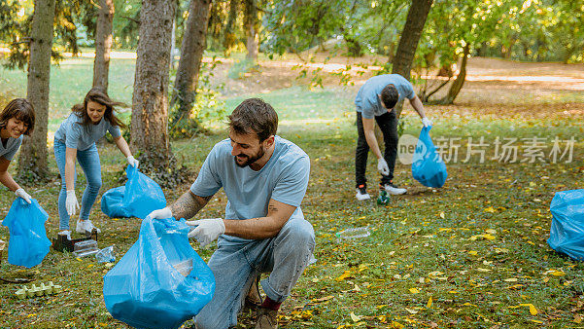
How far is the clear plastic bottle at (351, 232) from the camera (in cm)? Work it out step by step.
Edges: (336, 235), (370, 231)
Physical size ≈ 29.9 cm
Size in pixels = sqrt((370 - 336)^2 + (235 - 231)^2) = 34 px
Focal length ≈ 590 px
Depth = focal length * physical size / size in pixels = 590 * 29.9 / 34 = 518.9 cm
